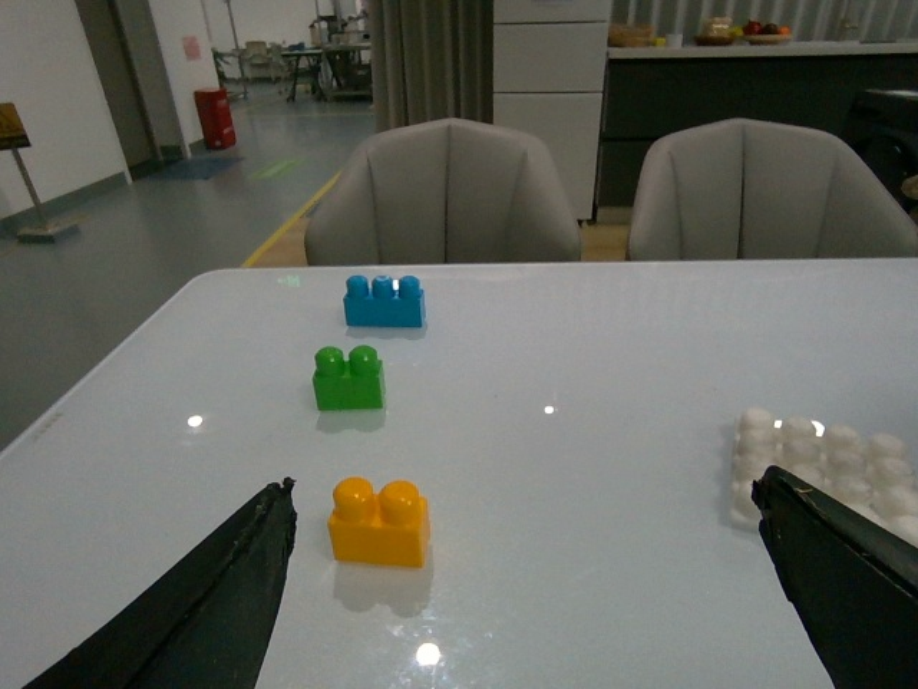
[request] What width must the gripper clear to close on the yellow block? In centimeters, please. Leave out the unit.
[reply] 6.7
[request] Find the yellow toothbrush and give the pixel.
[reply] not in the image
